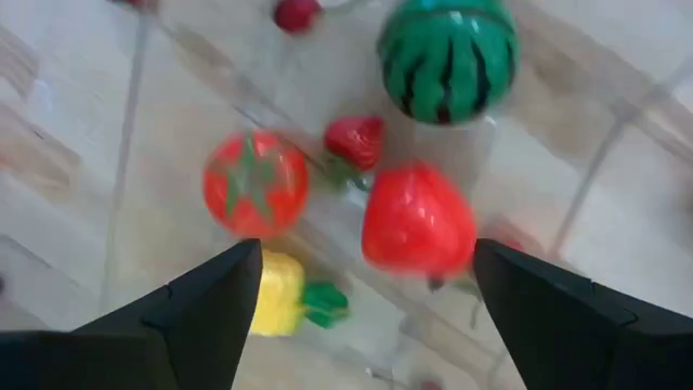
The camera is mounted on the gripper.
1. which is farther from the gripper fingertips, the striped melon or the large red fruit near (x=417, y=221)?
the striped melon
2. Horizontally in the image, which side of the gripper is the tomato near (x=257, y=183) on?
left
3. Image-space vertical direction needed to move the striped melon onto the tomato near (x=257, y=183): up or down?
down
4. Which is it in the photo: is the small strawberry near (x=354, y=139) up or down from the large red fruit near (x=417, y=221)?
up
